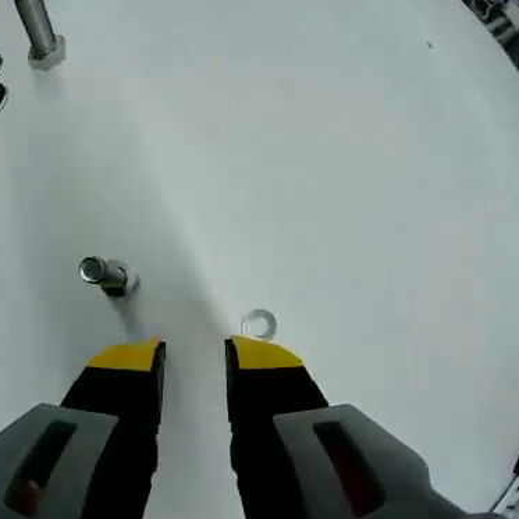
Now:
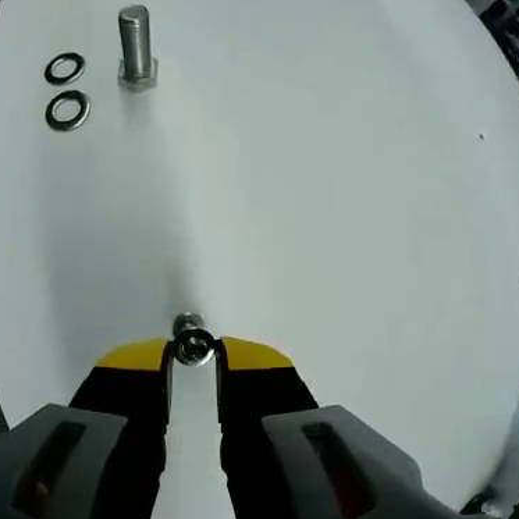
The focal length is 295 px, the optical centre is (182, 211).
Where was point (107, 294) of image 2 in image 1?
[35, 263]
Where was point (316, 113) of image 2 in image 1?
[232, 45]
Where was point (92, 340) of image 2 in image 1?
[28, 317]
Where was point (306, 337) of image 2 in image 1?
[275, 273]
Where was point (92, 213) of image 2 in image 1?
[13, 185]
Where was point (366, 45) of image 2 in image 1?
out of view
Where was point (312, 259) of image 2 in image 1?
[257, 182]
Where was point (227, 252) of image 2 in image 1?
[153, 192]
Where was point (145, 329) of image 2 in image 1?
[78, 294]
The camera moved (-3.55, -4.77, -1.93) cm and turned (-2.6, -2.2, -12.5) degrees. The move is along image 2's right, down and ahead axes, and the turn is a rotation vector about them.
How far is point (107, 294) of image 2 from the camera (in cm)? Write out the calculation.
Match in image 1: (35, 263)
Lens distortion: too large to triangulate
Estimated depth: about 17.6 cm
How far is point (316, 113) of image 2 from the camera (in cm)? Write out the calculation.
Match in image 1: (232, 45)
Lens distortion: too large to triangulate
Estimated depth: about 21.9 cm
